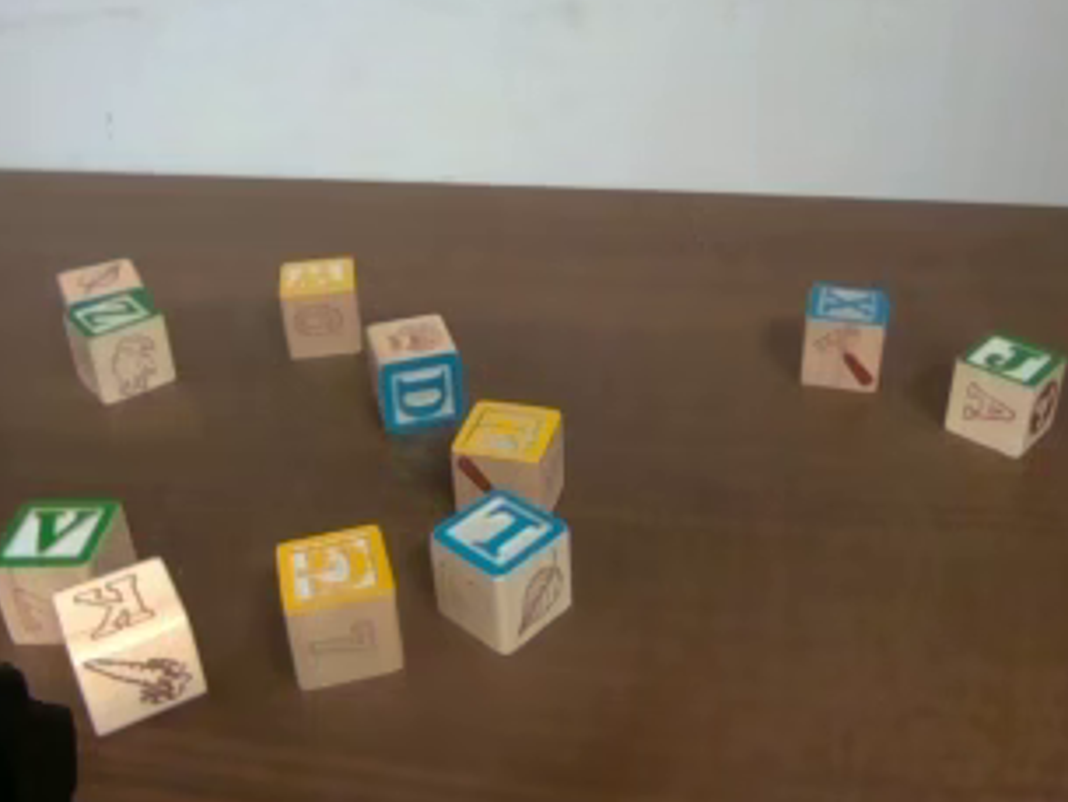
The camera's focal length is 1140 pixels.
Ignore everything else; how wide is the wooden letter block at pixel (334, 569)? Use a full sentence.
Answer: A grasp on the wooden letter block at pixel (334, 569) requires a jaw opening of about 31 mm.
How far is the wooden letter block at pixel (334, 569) from me, looking through this camera? Use a full sentence.
Answer: The wooden letter block at pixel (334, 569) sits 328 mm from the camera.
